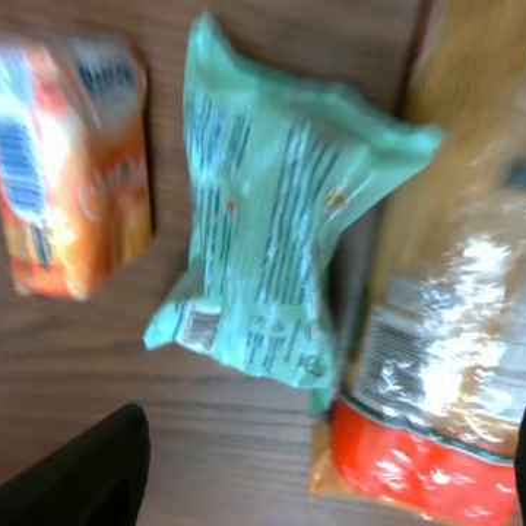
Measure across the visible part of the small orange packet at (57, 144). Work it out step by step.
True size: about 7.4 cm
Edge pixels: (53, 38), (63, 296)
Size in pixels = sqrt((63 - 53)^2 + (296 - 38)^2) = 258 px
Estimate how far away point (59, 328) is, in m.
0.222
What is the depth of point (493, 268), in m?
0.145
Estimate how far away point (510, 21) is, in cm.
11.9
